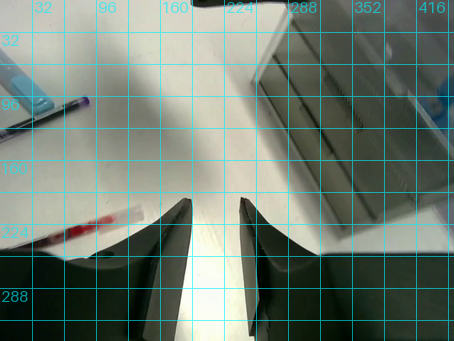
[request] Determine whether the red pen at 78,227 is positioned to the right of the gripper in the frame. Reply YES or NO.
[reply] NO
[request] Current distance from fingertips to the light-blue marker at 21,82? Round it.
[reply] 28 centimeters
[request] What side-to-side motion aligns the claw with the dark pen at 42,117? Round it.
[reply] left: 19 centimeters
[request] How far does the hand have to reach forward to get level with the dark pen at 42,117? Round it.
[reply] 15 centimeters
